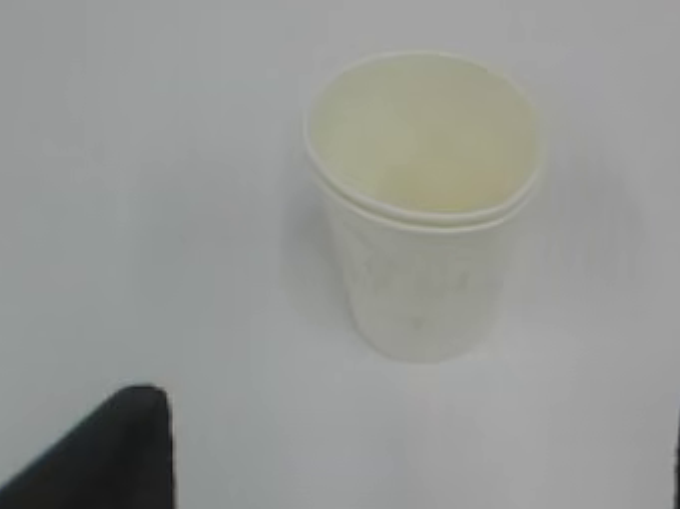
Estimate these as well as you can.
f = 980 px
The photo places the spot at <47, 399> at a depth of thirty-four centimetres.
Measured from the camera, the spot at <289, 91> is forty-three centimetres away.
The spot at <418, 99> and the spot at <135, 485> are twenty-three centimetres apart.
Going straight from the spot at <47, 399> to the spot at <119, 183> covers ten centimetres.
